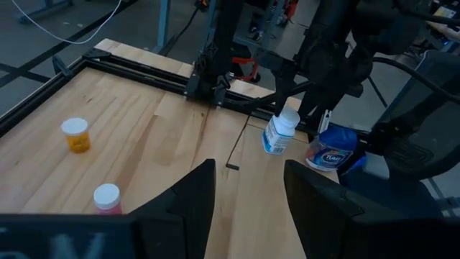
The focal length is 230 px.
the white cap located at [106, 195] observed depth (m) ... 0.380
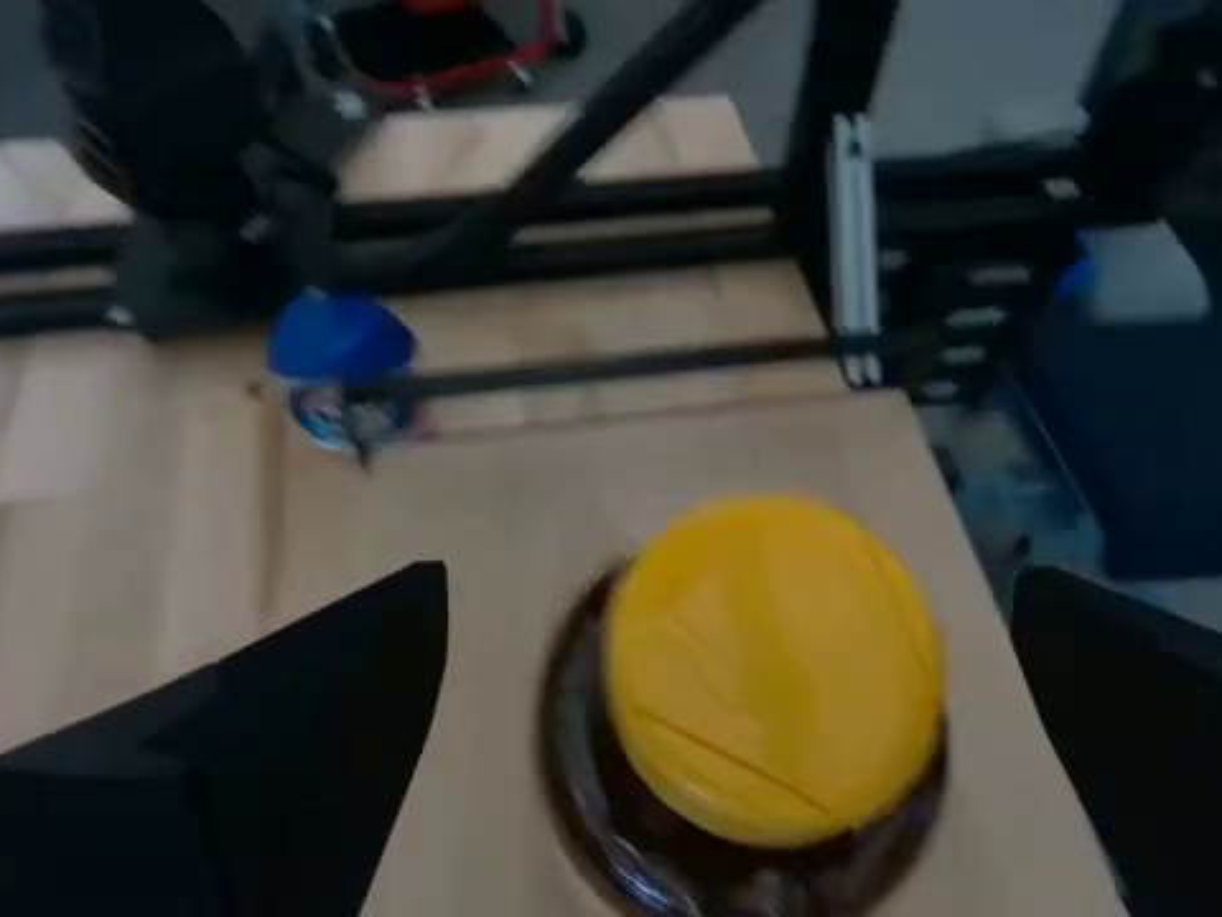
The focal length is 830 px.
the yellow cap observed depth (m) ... 0.115
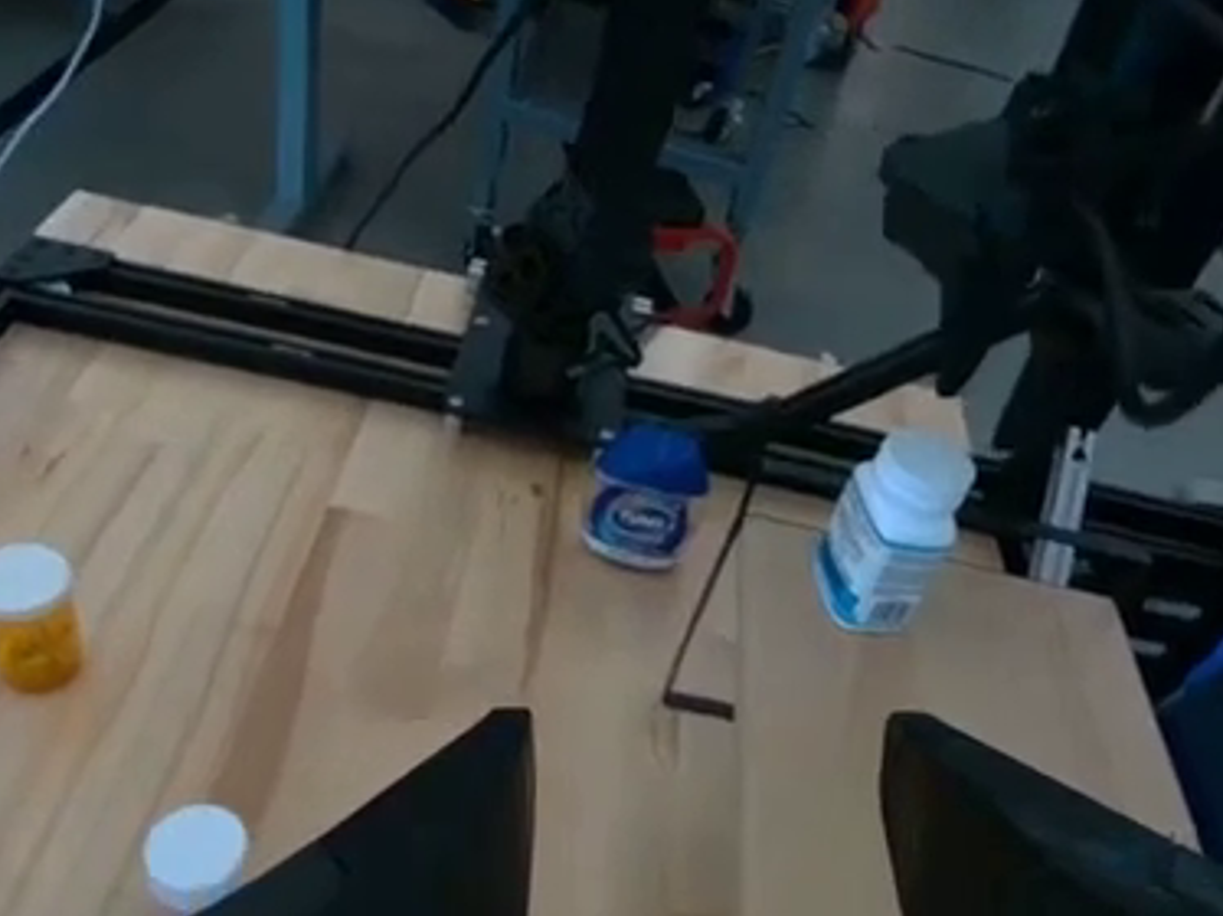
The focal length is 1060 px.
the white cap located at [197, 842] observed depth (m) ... 0.419
